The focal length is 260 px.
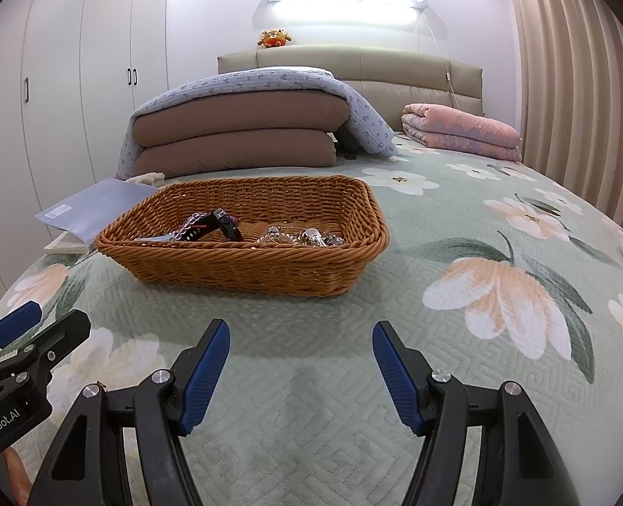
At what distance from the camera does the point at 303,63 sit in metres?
1.379

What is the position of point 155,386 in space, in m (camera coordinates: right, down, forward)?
(-0.048, 0.042, 0.063)

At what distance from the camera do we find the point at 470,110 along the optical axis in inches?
55.96

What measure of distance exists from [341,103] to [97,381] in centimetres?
73.9

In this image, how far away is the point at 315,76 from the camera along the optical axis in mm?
583

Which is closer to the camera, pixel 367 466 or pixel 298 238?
pixel 367 466

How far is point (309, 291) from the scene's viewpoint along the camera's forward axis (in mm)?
224

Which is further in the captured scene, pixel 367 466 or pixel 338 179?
pixel 338 179

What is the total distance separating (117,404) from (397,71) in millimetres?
1924

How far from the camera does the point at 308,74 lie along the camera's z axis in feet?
1.908

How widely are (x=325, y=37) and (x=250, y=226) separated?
6.093 ft

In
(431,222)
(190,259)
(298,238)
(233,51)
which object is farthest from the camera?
(233,51)

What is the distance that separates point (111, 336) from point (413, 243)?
1.141 feet

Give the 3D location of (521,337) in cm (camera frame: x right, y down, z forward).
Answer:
(18.8, 7.4, 16.9)

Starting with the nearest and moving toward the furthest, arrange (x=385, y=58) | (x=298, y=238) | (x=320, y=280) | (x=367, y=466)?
(x=367, y=466) → (x=320, y=280) → (x=298, y=238) → (x=385, y=58)

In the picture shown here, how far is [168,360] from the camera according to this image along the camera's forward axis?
6.63 inches

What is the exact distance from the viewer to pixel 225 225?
234mm

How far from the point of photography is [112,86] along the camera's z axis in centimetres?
99.7

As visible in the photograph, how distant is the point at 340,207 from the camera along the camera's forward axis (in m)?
0.332

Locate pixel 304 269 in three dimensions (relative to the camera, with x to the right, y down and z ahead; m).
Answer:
(-0.005, 0.012, 0.197)

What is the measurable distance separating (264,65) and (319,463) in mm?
1887

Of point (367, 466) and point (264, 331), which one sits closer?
point (367, 466)

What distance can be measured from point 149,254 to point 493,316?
1.014 ft
